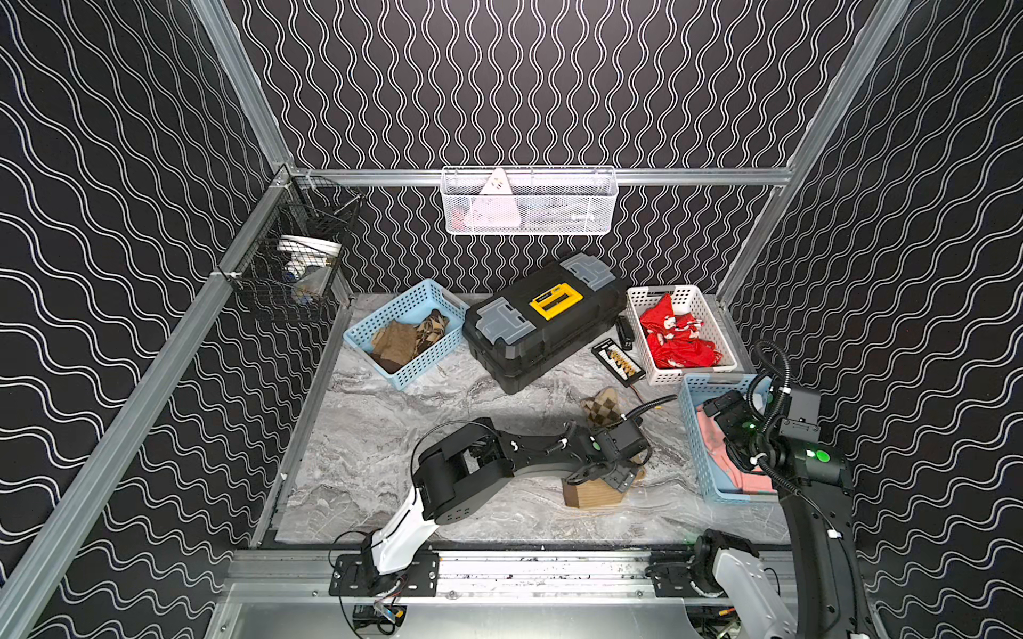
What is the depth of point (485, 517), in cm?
83.0
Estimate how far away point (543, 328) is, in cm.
92.1
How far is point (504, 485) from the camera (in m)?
0.493
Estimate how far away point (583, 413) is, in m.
0.977
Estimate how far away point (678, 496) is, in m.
0.861
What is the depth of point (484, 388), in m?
1.027
